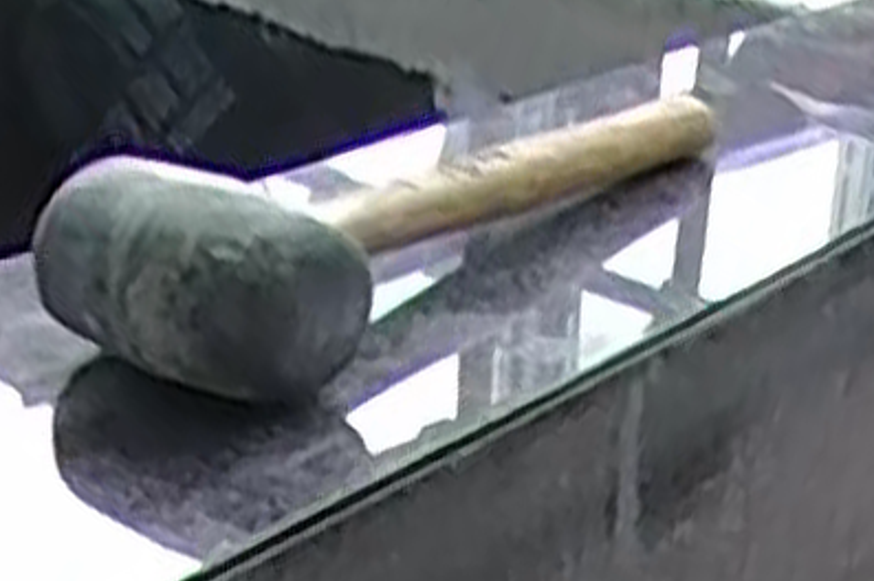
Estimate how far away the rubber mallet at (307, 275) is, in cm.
62.8
